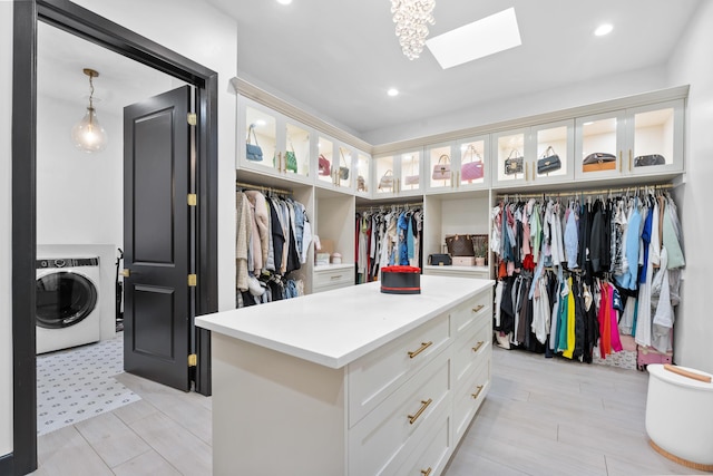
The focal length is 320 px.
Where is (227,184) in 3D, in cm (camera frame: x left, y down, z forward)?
(100, -41, 247)

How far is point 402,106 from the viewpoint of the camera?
4.01m

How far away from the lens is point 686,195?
256cm

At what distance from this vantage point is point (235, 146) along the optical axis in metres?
2.52

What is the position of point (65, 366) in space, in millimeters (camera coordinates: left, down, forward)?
(2665, 1172, 2920)

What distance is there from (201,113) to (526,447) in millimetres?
3023

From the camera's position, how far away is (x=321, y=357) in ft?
2.73

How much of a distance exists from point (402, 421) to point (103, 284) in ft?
12.9

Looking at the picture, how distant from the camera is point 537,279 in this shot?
10.7 ft

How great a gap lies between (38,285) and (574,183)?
533 cm

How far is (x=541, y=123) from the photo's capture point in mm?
3191

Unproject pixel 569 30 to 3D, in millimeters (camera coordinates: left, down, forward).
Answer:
(-1712, -1663, 2561)

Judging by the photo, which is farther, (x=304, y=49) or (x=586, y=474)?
(x=304, y=49)

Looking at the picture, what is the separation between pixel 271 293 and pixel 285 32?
2.25 meters

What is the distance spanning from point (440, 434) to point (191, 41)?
2.86m

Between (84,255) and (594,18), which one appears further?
(84,255)

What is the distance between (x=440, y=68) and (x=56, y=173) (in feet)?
14.7

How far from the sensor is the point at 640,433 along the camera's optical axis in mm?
1945

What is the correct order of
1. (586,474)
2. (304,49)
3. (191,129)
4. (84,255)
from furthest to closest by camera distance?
(84,255) → (304,49) → (191,129) → (586,474)

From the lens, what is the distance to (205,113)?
233cm

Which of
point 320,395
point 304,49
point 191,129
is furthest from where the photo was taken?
point 304,49

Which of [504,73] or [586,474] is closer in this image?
[586,474]

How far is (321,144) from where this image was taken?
345 centimetres
